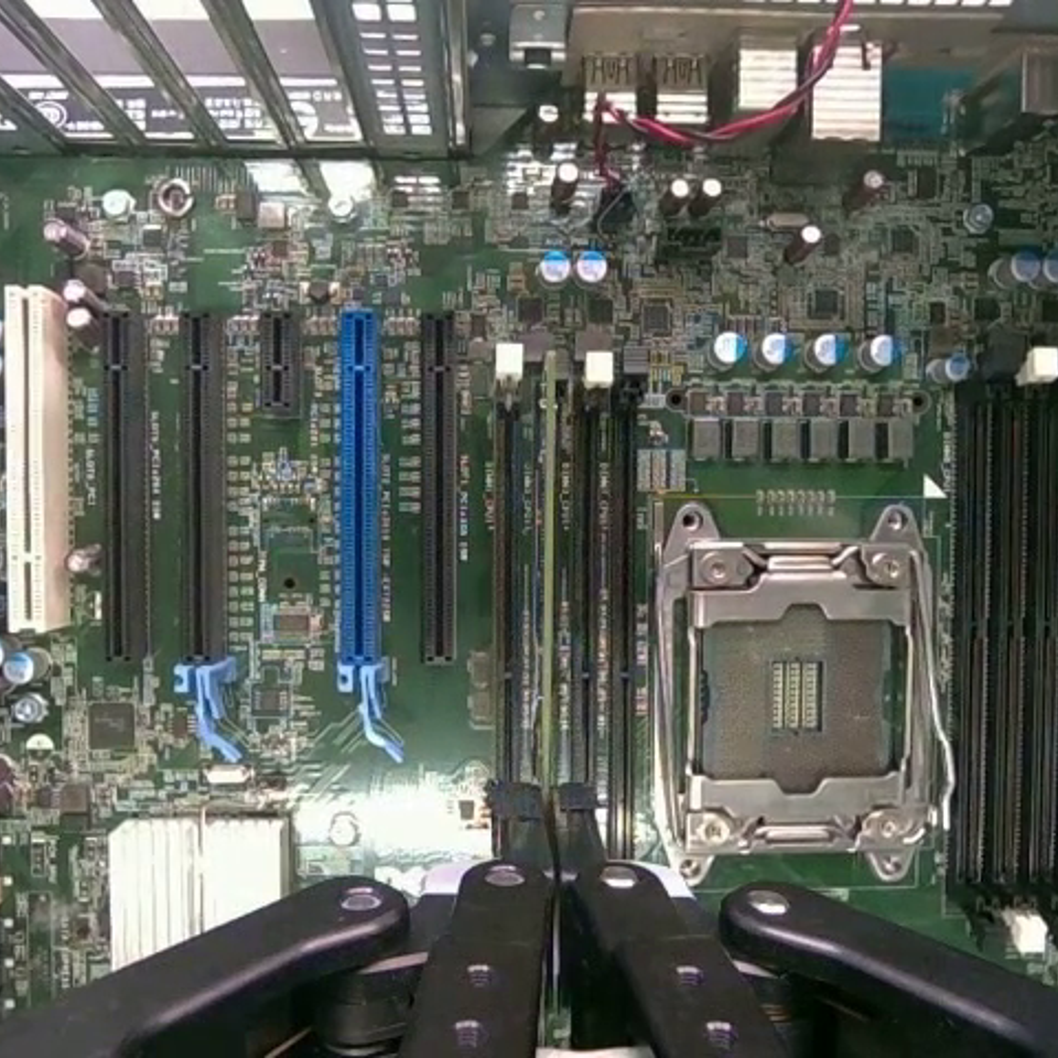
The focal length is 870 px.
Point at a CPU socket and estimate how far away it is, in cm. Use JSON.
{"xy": [796, 699], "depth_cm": 23.4}
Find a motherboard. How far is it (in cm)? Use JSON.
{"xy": [664, 486], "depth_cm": 23.4}
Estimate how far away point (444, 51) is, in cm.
17.8
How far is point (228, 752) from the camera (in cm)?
21.5
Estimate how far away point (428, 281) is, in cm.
23.1
